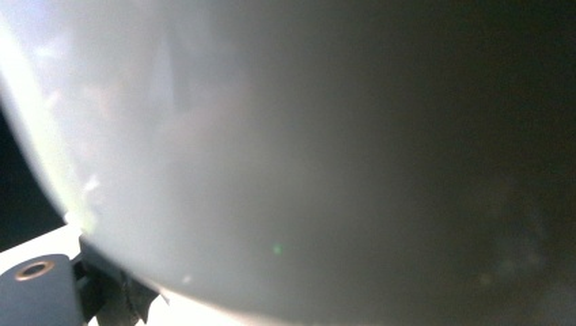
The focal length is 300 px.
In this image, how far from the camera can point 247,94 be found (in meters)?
0.059

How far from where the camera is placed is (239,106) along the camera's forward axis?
59 mm
